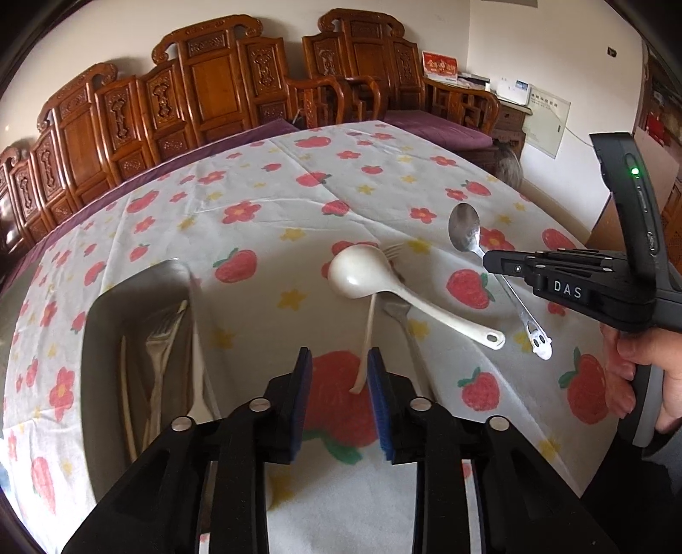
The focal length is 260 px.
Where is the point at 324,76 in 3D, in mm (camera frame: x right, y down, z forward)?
(-51, -680, 630)

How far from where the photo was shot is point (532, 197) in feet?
4.474

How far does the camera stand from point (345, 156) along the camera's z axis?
0.439m

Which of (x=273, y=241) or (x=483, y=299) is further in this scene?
(x=273, y=241)

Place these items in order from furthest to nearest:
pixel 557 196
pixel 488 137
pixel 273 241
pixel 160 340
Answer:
pixel 557 196
pixel 488 137
pixel 273 241
pixel 160 340

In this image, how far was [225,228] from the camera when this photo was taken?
1.001 feet

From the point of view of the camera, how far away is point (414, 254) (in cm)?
26.7

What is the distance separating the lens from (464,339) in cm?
20.1

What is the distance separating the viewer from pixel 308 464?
144 mm

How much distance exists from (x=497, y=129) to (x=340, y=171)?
1.304 m

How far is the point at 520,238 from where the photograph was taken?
0.290 metres

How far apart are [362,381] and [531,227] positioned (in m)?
0.338

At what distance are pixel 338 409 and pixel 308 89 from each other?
103.2cm

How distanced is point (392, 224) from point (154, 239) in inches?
13.00

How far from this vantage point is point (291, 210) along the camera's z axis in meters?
0.323

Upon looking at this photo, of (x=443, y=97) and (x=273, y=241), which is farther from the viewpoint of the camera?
(x=443, y=97)

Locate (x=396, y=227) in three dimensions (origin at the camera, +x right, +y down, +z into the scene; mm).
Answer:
(66, -73, 296)
